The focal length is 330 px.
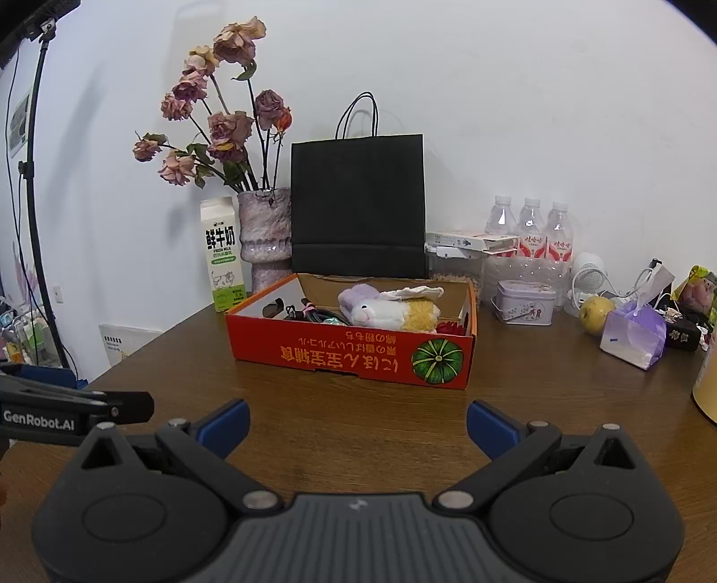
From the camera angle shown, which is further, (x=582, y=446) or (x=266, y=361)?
(x=266, y=361)

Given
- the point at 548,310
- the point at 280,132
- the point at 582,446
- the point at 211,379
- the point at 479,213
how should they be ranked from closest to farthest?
the point at 582,446 < the point at 211,379 < the point at 280,132 < the point at 548,310 < the point at 479,213

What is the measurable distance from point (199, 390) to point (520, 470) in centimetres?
40.8

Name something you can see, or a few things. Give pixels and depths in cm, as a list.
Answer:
- red box [350,354]: 39.8 cm
- plush toy [395,314]: 43.0 cm
- small tin [524,305]: 53.8 cm
- black paper bag [359,206]: 57.2 cm
- yellow-green fruit [596,314]: 46.7 cm
- purple-wrapped packet [634,334]: 38.3 cm

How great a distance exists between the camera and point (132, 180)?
782mm

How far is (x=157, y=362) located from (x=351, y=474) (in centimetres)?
37.5

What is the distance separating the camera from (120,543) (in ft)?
0.115

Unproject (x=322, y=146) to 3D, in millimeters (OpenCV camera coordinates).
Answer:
(-68, -325, 549)

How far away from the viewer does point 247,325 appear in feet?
1.406

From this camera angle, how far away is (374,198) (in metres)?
0.558

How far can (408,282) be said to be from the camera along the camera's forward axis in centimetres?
57.6

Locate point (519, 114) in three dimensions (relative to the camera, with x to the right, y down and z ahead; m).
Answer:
(0.325, -0.426, 0.523)

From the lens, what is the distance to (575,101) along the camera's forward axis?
47.1 centimetres

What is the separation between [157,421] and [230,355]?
175 millimetres

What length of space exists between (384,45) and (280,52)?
24.4 centimetres

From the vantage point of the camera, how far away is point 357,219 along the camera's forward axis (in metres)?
0.581

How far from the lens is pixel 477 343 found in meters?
0.489

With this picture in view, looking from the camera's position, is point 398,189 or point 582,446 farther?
point 398,189
